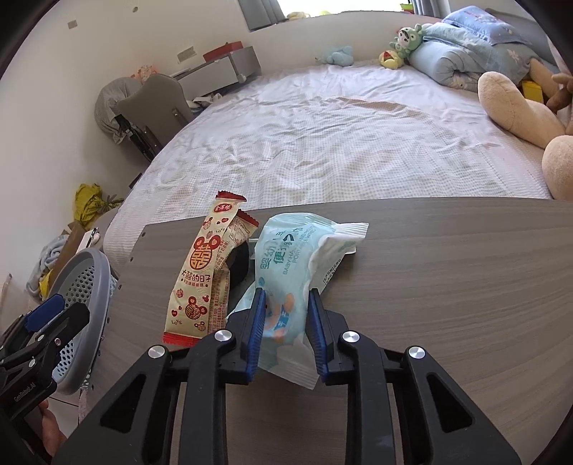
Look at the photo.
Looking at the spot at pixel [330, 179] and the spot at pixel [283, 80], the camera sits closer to the spot at pixel [330, 179].
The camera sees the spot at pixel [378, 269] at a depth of 0.151m.
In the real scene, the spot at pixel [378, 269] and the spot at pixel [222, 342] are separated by 0.122m, point to point.
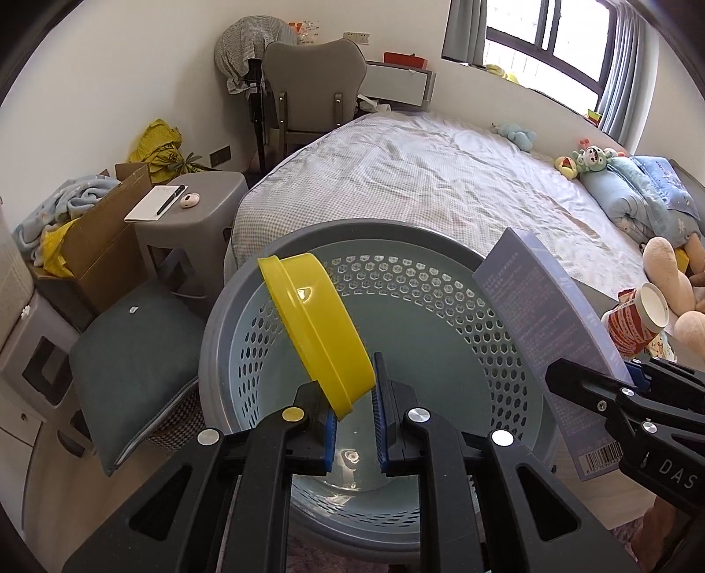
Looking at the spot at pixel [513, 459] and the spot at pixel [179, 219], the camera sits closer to the spot at pixel [513, 459].
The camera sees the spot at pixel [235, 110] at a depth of 1.148m.
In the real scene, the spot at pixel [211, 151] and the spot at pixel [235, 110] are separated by 0.287m, point to point.
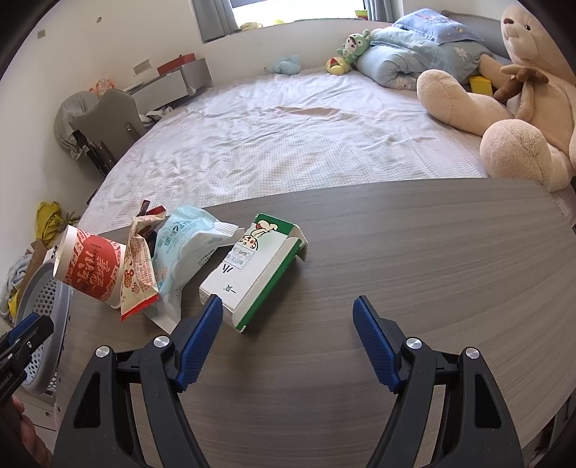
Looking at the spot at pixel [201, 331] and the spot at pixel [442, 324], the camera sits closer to the spot at pixel [201, 331].
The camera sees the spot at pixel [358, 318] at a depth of 0.111m.
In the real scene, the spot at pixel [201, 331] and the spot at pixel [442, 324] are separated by 0.158m, point to point.
